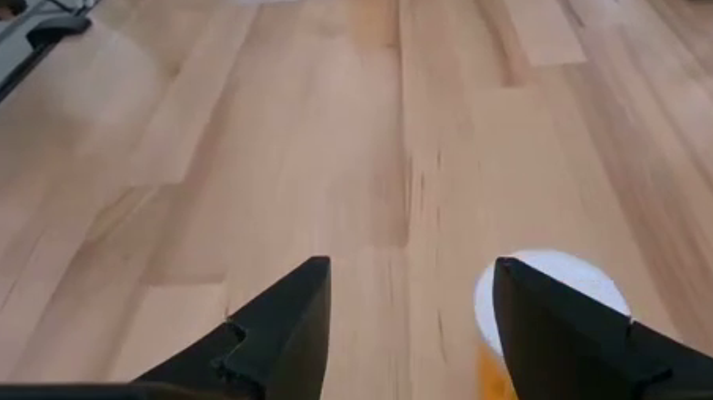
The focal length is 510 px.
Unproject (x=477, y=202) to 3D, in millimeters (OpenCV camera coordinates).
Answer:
(66, 1, 277)

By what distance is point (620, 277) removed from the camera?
233 mm

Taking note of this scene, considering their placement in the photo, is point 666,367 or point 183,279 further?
point 183,279

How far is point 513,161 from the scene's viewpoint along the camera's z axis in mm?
296

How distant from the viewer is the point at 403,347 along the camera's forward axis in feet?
0.734

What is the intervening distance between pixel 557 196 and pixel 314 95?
0.186 m

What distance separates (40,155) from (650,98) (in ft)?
1.357

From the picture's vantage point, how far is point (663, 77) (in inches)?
13.17

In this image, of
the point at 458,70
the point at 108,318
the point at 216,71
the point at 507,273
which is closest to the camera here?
the point at 507,273

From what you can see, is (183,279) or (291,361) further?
(183,279)

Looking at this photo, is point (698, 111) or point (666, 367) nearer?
point (666, 367)

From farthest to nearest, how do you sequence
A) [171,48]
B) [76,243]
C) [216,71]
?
[171,48]
[216,71]
[76,243]

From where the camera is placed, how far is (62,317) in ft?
0.849

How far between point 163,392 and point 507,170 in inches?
10.86

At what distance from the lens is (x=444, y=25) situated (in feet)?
1.392

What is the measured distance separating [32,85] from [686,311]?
1.635 ft

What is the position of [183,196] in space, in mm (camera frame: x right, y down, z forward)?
(-104, -3, 312)

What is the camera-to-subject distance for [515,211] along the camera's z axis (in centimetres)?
26.9

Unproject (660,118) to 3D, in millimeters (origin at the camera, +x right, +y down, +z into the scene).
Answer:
(186, -50, 305)

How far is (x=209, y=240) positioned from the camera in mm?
283

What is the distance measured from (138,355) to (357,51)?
0.909ft

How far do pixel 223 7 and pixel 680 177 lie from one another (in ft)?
1.417

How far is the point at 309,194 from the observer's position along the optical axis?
0.299 meters
